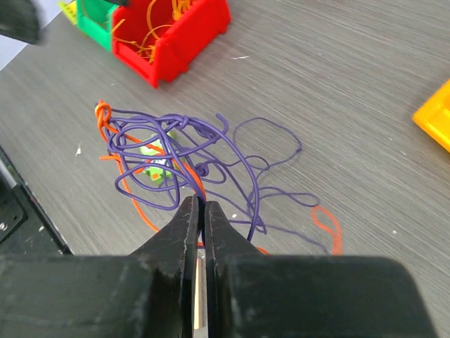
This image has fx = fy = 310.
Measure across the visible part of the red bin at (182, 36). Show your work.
Real span ≈ 15.1 cm
Opposite edges: (112, 44), (207, 44)
Span in pixels = 207 − 112 = 95 px
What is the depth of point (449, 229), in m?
0.304
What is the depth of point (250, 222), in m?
0.365
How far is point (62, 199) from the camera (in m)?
0.462
